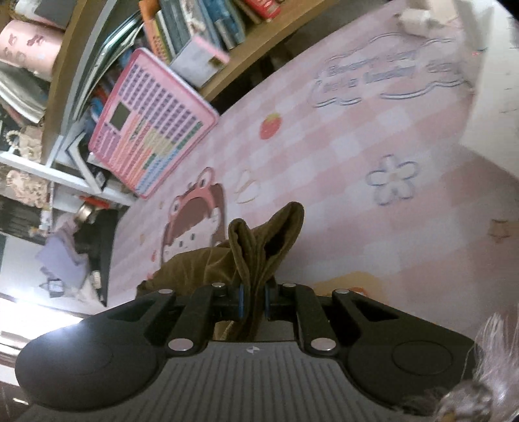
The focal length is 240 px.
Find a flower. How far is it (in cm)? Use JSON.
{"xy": [392, 179], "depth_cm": 16.1}
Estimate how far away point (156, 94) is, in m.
0.380
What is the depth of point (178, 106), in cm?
39.0
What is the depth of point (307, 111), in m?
0.249
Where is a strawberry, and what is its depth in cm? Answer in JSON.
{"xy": [270, 126], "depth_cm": 29.0}
